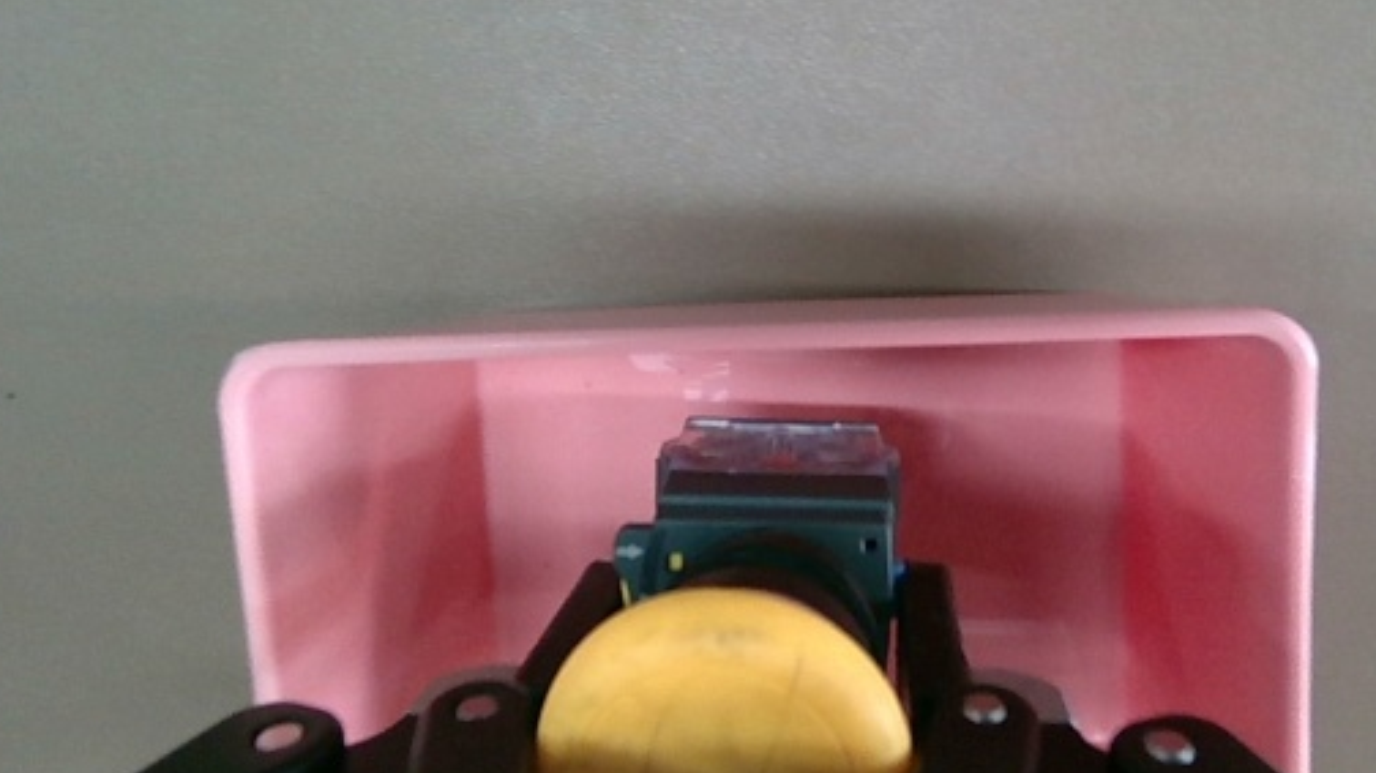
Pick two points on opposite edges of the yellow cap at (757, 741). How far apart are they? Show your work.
Actual size: about 3.8 cm
Endpoints: (539, 741), (907, 741)
Size in pixels = 907 - 539 = 368 px
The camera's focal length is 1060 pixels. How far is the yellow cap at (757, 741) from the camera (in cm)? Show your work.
Distance = focal length * actual size / size in pixels = 1060 * 3.8 / 368 = 10.9 cm
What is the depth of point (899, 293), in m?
0.21
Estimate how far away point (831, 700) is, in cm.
10.4
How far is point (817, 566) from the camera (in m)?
0.14
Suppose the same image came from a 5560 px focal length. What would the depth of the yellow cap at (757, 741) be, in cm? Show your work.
Distance = focal length * actual size / size in pixels = 5560 * 3.8 / 368 = 57.4 cm
